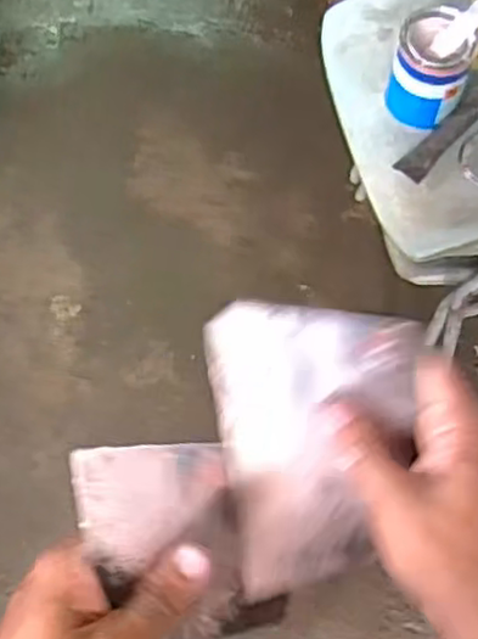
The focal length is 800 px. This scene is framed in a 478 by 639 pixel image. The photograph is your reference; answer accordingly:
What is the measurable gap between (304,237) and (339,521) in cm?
140.5

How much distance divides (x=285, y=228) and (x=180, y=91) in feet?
1.470

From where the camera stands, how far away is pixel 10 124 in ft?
6.526

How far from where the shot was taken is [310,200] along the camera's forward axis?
1812 millimetres

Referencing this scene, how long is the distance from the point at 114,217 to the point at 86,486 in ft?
5.236

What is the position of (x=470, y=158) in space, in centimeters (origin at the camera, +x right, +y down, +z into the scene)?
(32.4, -22.2, 114.8)

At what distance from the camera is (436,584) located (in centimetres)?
34.8

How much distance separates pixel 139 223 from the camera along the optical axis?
1.888 metres

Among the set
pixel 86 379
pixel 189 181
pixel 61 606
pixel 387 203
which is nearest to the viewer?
pixel 61 606

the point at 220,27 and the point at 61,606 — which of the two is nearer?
the point at 61,606

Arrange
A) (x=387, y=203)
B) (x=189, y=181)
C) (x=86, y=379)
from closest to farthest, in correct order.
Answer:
(x=387, y=203) < (x=86, y=379) < (x=189, y=181)

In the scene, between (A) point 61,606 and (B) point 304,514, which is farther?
(B) point 304,514

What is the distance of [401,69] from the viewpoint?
1119 millimetres

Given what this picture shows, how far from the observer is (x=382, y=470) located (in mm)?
370

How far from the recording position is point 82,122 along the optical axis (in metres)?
1.980

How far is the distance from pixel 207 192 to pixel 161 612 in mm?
1601

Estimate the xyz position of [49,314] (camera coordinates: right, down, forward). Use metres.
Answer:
(-0.404, -0.008, 1.722)

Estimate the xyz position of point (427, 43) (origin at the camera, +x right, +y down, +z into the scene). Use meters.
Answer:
(0.250, -0.362, 1.102)

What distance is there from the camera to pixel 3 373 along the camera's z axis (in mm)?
1612

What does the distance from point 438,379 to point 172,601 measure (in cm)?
16.5

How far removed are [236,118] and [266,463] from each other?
1.615 metres

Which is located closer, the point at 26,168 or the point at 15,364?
the point at 15,364

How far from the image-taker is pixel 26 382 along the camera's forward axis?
1587mm
